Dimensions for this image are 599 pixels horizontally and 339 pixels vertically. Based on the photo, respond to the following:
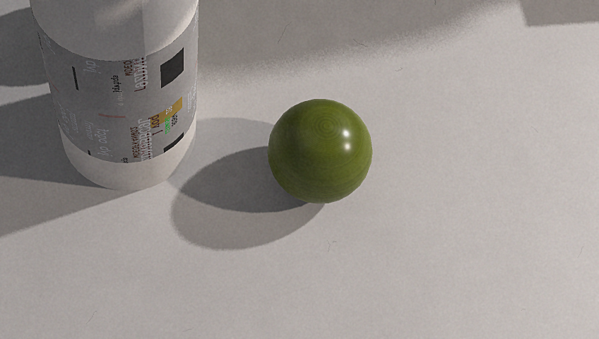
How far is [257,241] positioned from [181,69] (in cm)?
14.0

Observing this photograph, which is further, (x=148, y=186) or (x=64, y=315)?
(x=148, y=186)

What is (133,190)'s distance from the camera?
64.1 centimetres

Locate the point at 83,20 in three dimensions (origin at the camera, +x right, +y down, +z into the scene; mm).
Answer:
(-103, -71, 472)

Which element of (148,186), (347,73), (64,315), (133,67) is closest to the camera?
(133,67)

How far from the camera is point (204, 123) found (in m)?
0.67

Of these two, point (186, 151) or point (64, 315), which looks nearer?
point (64, 315)

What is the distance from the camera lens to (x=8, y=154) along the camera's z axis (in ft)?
2.11

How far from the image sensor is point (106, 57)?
500 millimetres

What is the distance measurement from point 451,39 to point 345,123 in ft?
0.51

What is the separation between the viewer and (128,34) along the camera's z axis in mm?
484

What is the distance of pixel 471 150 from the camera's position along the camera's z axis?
2.234ft

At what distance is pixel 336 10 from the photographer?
0.72m

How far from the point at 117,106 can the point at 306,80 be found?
18.4 cm

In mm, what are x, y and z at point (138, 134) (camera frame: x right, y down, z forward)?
(-93, -20, 576)

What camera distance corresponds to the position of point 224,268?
24.57 inches

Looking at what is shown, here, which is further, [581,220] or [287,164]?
[581,220]

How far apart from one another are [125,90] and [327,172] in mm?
138

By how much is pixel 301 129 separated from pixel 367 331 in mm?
132

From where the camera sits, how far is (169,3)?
48.0cm

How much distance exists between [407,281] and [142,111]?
20.4cm

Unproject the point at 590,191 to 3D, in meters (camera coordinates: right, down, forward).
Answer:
(0.198, 0.015, 0.676)

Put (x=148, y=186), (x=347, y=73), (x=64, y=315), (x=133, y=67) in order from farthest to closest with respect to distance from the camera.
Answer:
(x=347, y=73), (x=148, y=186), (x=64, y=315), (x=133, y=67)
